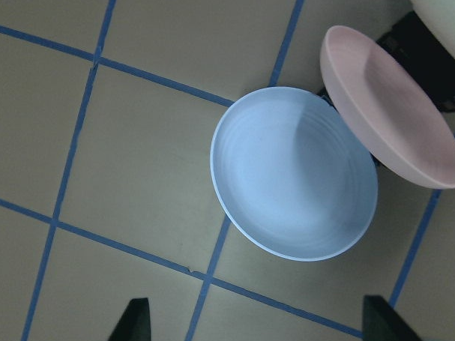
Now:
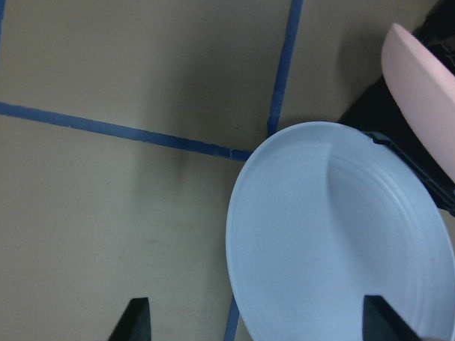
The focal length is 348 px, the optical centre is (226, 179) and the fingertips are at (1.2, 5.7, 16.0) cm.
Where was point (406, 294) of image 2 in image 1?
[338, 212]
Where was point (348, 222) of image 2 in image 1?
[306, 159]
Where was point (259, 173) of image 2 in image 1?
[246, 115]
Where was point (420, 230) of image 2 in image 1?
[359, 176]
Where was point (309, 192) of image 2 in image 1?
[281, 134]
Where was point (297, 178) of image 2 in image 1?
[274, 124]
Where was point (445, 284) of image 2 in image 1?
[365, 213]
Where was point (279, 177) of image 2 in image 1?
[261, 121]
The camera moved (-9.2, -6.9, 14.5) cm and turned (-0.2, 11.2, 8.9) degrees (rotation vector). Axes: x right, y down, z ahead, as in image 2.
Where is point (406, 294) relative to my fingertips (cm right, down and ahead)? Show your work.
Same point in image 1: (338, 212)
Lens distortion: small
With the camera's turn undone = (338, 212) rotated by (0.2, -11.2, -8.9) degrees = (270, 198)
Shift in x = 270 - 406 = -136 px
Pixels from centre = 270 - 226 = 44 px
Depth = (focal length * move right - pixels from centre * move ahead) / shift = (348 * (-9.2) - 44 * 14.5) / (-136) = (-3201.6 - 638) / (-136) = -3839.6 / (-136) = 28.2 cm
Right of the camera = (x - centre x) * depth / focal length = (406 - 226) * 28.2 / 348 = 14.6 cm
Down from the camera = (y - centre y) * depth / focal length = (294 - 179) * 28.2 / 348 = 9.3 cm
From the fingertips = (right, down, depth) - fingertips = (14.6, 9.3, 28.2) - (1.2, 5.7, 16.0) = (13.4, 3.6, 12.2) cm
Between the fingers? no
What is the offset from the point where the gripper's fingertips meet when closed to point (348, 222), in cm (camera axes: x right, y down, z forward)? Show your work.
Same point in image 1: (306, 159)
Lens distortion: small
With the camera's turn undone = (306, 159) rotated by (0.2, -11.2, -8.9) degrees = (233, 152)
Shift in x = 233 - 348 = -115 px
Pixels from centre = 233 - 226 = 7 px
Depth = (focal length * move right - pixels from centre * move ahead) / shift = (348 * (-9.2) - 7 * 14.5) / (-115) = (-3201.6 - 101.5) / (-115) = -3303.1 / (-115) = 28.7 cm
Right of the camera = (x - centre x) * depth / focal length = (348 - 226) * 28.7 / 348 = 10.1 cm
Down from the camera = (y - centre y) * depth / focal length = (222 - 179) * 28.7 / 348 = 3.5 cm
From the fingertips = (right, down, depth) - fingertips = (10.1, 3.5, 28.7) - (1.2, 5.7, 16.0) = (8.9, -2.2, 12.7) cm
Between the fingers? no
